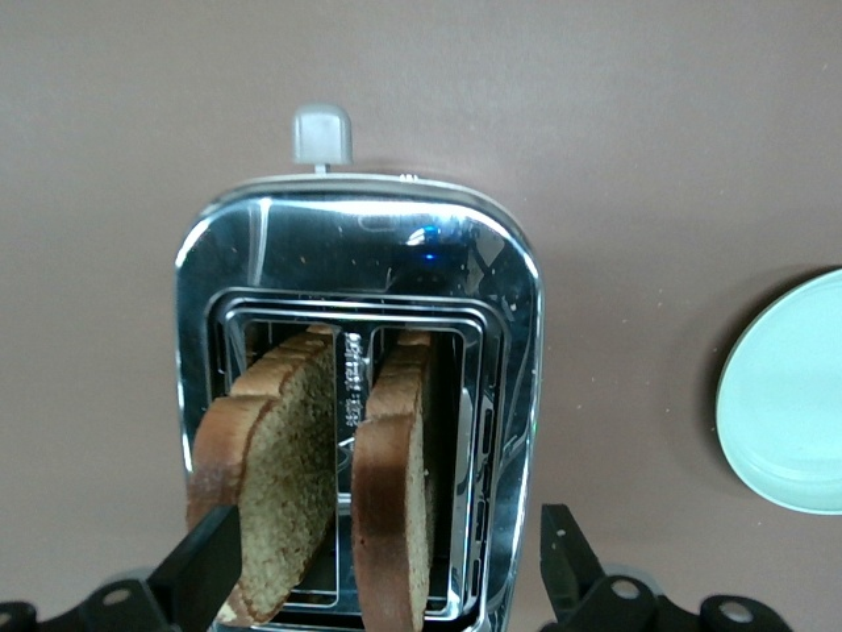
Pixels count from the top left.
the toaster @ (x=370, y=257) ahead of fingertips along the gripper's axis (cm) = 3.6
remaining TCP advance to the bread slice @ (x=265, y=447) (cm) = 2.6
fingertip line-up move for the bread slice @ (x=265, y=447) (cm; count right and up as positive) = -4.9, 1.4
the toaster @ (x=370, y=257) left-right offset from the gripper axis (cm; positive means right) = -1.0
fingertip-to-blue plate @ (x=779, y=402) lateral offset (cm; use signs: + is right) = 28.5
